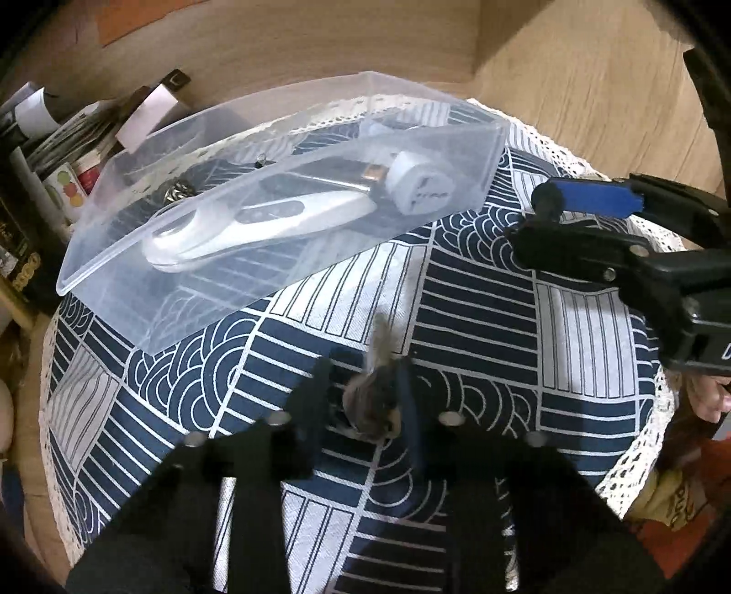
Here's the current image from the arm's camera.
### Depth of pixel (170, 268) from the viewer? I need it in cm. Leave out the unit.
9.5

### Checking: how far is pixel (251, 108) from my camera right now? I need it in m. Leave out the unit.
0.192

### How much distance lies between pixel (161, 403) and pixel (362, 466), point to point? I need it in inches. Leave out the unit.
4.1

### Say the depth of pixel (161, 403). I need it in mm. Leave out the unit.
108

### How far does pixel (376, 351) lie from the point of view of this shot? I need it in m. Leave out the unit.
0.127

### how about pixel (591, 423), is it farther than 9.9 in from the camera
No

